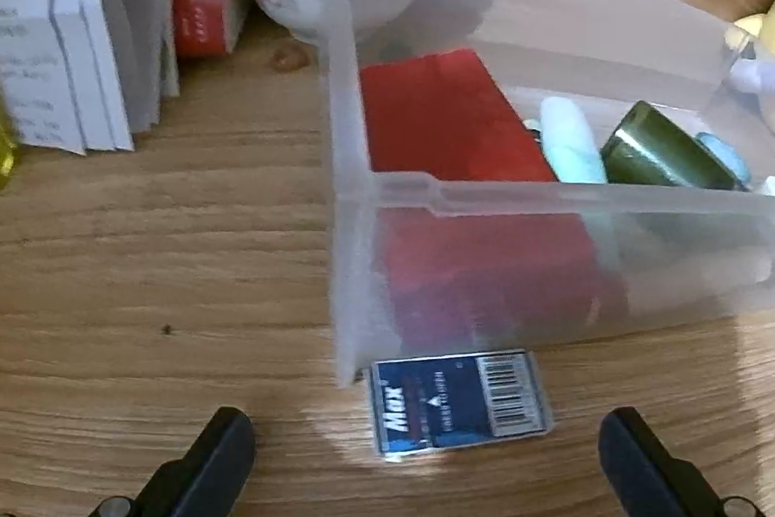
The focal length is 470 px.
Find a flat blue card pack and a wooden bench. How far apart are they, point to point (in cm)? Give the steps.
Flat blue card pack: at (460, 403), depth ≈ 12.5 cm
Wooden bench: at (88, 289), depth ≈ 13.0 cm
Difference in the image plane ≈ 13.0 cm
Depth difference = 13.0 − 12.5 = 0.5 cm
Straight-line distance = √(difference in the image plane² + depth difference²) = √(13.0² + 0.5²) = 13.0 cm
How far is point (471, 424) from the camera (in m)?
0.12
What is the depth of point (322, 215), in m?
0.16
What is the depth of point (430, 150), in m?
0.15
